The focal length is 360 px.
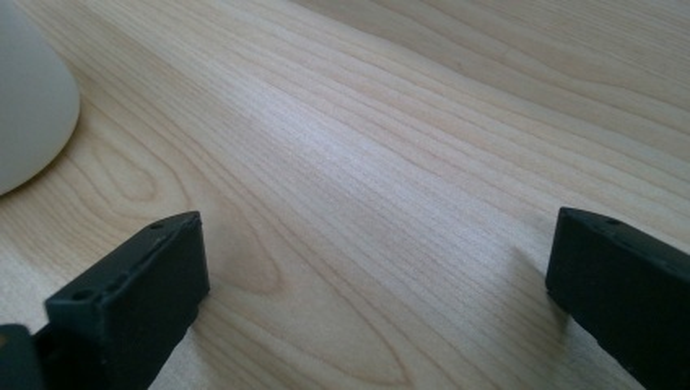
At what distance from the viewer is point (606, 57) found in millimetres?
137

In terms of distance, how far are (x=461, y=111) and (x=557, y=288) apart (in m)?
0.067

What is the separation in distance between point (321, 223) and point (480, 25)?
0.109 meters

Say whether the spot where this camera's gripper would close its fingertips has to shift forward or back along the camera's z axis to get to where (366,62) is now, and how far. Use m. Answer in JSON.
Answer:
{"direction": "forward", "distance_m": 0.024}

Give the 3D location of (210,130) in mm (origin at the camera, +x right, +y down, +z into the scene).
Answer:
(-46, -22, 122)

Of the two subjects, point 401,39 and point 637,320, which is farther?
point 401,39

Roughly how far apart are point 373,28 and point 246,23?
53 mm

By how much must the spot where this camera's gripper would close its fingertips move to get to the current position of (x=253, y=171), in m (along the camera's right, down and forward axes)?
(-0.038, -0.014, 0.002)

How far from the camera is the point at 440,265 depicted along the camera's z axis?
10.0cm

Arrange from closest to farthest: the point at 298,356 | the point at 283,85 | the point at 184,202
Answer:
the point at 298,356
the point at 184,202
the point at 283,85

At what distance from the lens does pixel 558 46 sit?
140 millimetres

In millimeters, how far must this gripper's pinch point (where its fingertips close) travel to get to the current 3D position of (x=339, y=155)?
23

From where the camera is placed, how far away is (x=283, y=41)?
0.142 meters

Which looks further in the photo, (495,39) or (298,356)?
(495,39)

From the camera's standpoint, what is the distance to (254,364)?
0.088 m

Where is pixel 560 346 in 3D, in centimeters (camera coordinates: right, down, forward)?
(5.5, 3.9, 8.9)

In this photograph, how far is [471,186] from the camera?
11.1 cm

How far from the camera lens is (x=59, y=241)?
0.103m

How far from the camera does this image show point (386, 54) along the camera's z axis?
0.138 meters

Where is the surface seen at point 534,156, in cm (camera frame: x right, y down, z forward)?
(6.3, -1.2, 11.6)

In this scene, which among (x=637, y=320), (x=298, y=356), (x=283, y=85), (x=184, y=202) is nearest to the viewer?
(x=637, y=320)

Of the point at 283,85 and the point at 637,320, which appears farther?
the point at 283,85

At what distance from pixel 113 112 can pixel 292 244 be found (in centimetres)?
8.4

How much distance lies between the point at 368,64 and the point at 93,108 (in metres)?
0.102

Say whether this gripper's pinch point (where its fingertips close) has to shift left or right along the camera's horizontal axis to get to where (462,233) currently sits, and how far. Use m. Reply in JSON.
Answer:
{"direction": "right", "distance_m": 0.026}

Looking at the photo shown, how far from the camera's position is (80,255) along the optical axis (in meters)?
0.101

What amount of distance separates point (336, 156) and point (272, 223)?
3.0cm
